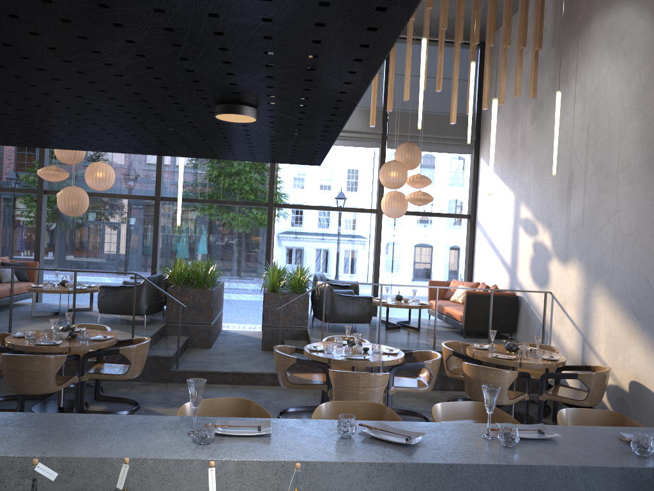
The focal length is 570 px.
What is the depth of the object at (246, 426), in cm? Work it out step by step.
Endpoints: (214, 427), (270, 427)
Real size ≈ 24.4 cm
Apparent size = 270 − 214 = 56 px
Distance = focal length × real size / apparent size = 570 × 24.4 / 56 = 248.4 cm
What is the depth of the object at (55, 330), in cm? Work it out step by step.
Endpoints: (51, 318), (55, 340)
Real size ≈ 22.7 cm
Apparent size = √((55 − 51)² + (340 − 318)²) = 22 px
Distance = focal length × real size / apparent size = 570 × 22.7 / 22 = 588.1 cm
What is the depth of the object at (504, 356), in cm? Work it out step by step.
Endpoints: (490, 354), (516, 358)
Real size ≈ 28.9 cm
Apparent size = √((516 − 490)² + (358 − 354)²) = 26 px
Distance = focal length × real size / apparent size = 570 × 28.9 / 26 = 633.6 cm
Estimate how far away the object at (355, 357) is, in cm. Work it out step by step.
Endpoints: (344, 357), (369, 357)
Real size ≈ 25.7 cm
Apparent size = 369 − 344 = 25 px
Distance = focal length × real size / apparent size = 570 × 25.7 / 25 = 586.0 cm
